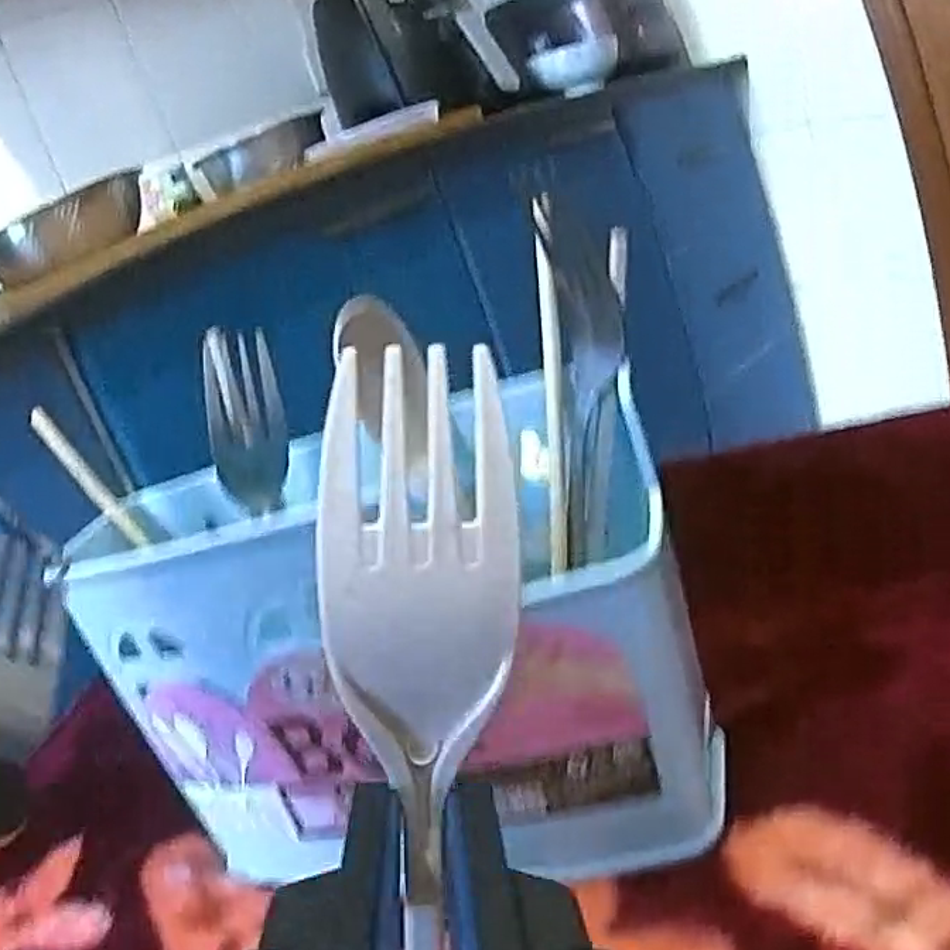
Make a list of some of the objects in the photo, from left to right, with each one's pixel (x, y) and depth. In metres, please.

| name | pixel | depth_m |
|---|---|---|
| metal bowl | [279, 147] | 1.082 |
| light blue plastic container | [602, 752] | 0.241 |

